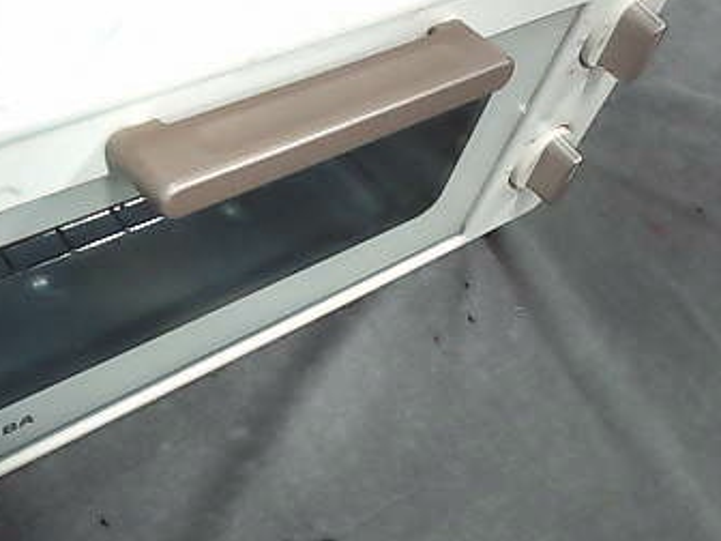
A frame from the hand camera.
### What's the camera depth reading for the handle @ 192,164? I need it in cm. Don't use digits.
twenty-six centimetres

